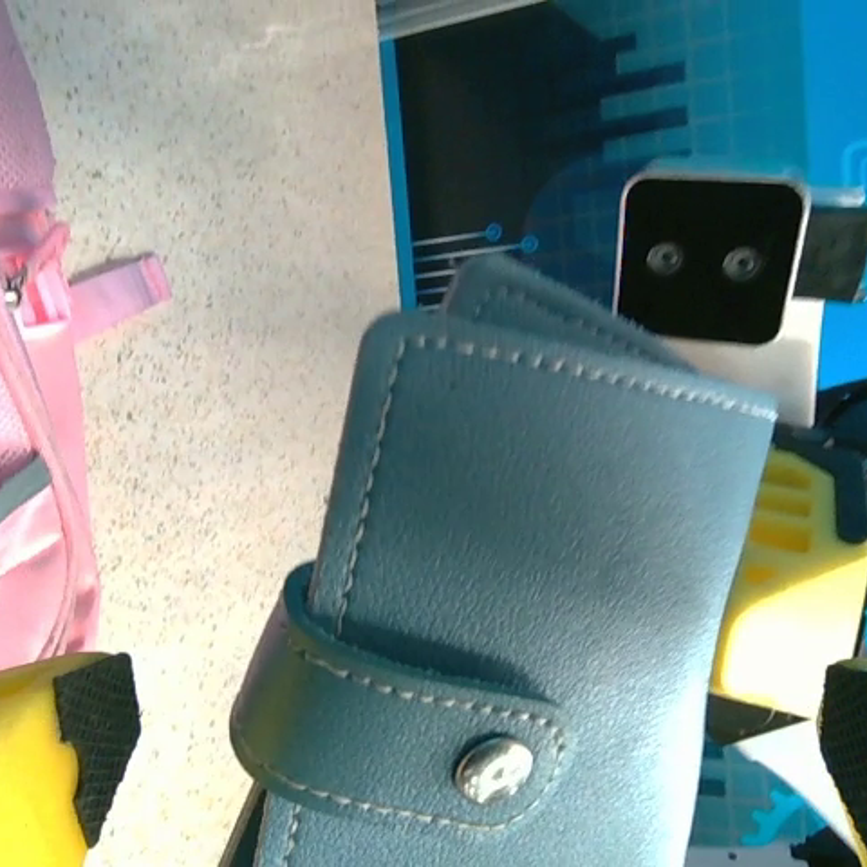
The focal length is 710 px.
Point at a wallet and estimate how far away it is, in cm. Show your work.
Pixel: (515, 598)
Edges: (319, 552), (715, 636)
Apparent size = sqrt((715 - 319)^2 + (636 - 552)^2) = 405 px
True size: about 4.5 cm
Depth = focal length * true size / apparent size = 710 * 4.5 / 405 = 7.9 cm
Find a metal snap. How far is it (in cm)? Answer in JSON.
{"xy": [494, 773], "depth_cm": 7.3}
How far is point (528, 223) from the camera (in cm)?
76.3
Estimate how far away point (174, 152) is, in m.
0.425
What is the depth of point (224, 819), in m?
0.434
